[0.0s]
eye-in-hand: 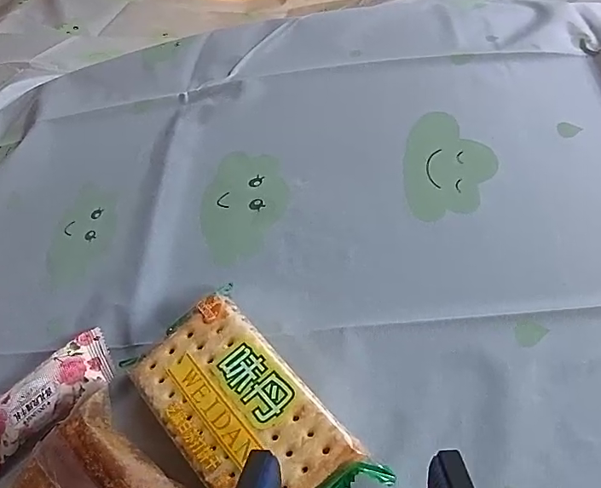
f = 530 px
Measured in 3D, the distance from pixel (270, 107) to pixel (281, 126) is 2.0 cm.
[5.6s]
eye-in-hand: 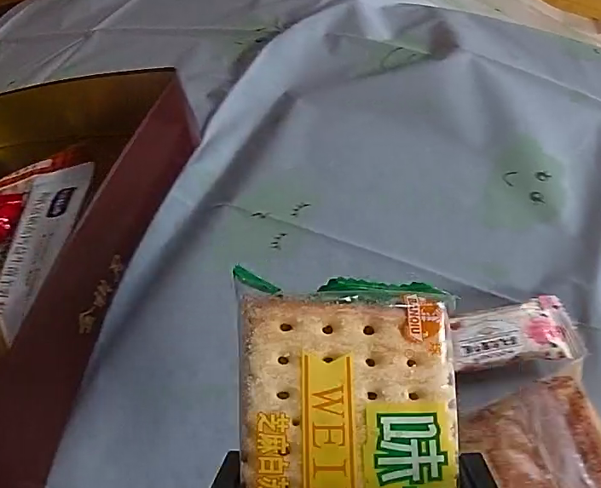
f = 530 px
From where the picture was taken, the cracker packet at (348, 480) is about 9.5 cm away.
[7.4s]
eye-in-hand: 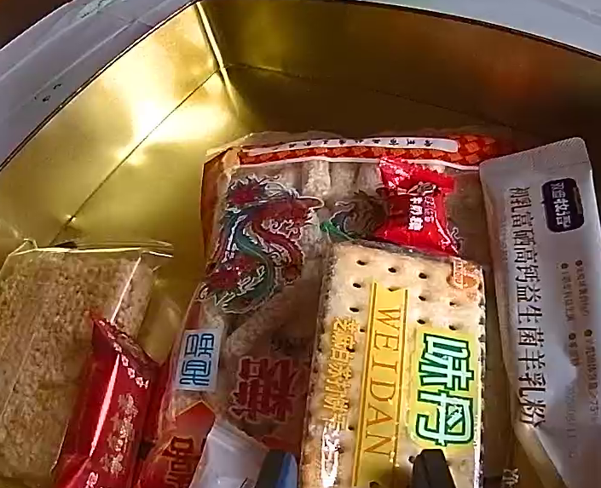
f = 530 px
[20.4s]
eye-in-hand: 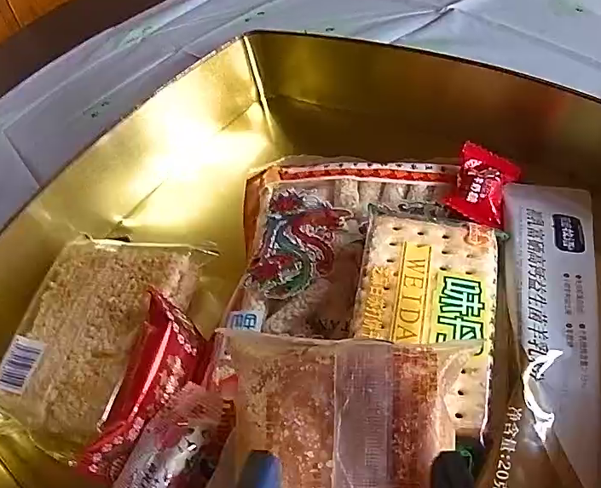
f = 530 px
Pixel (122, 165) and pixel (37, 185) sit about 11.5 cm from each other.
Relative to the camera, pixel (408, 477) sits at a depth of 11.4 cm.
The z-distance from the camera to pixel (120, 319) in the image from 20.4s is 21.3 cm.
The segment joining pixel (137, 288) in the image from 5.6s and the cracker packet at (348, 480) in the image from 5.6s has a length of 19.0 cm.
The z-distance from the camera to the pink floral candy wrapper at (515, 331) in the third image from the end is 19.8 cm.
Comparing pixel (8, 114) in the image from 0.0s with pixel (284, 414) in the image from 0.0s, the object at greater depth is pixel (8, 114) in the image from 0.0s.
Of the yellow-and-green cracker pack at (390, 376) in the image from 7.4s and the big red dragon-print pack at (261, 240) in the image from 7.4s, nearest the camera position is the yellow-and-green cracker pack.
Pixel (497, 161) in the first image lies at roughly 23.4 cm from the camera.
